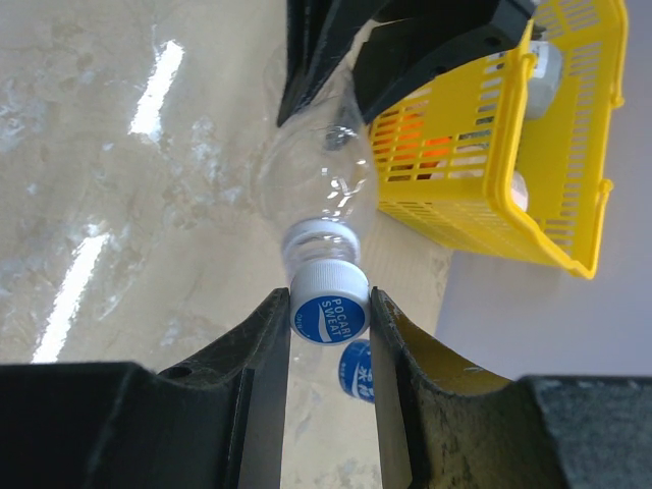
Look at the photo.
<question>camera to the spot at pixel (193, 103) distance pls
No need to be exact.</question>
<answer>about 42 centimeters</answer>
<question>Tell me the distance from the viewpoint to the spot at pixel (147, 246). No need to be exact.</question>
<answer>about 39 centimeters</answer>
<question>Depth to the spot at pixel (288, 157), please. No need to be exact.</question>
<answer>about 18 centimeters</answer>
